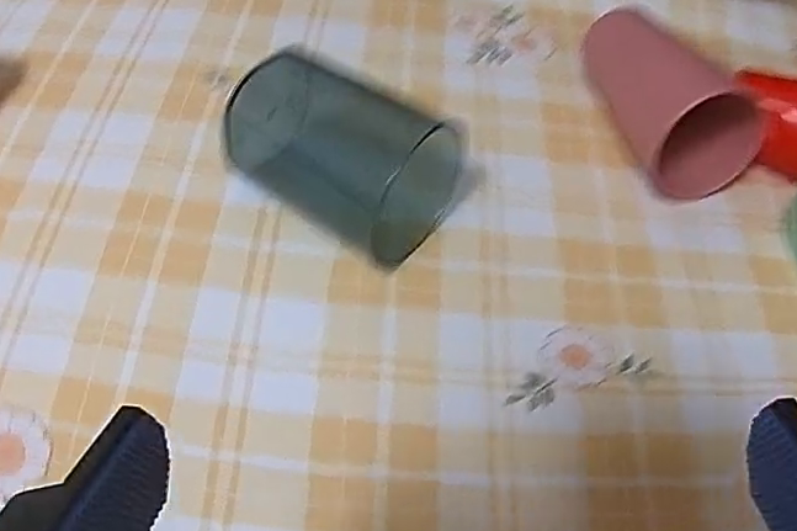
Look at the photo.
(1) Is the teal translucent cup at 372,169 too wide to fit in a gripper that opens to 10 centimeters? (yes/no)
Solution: no
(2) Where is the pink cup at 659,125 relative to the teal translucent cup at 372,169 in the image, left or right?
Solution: right
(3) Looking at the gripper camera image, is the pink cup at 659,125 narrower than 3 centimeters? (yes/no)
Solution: no
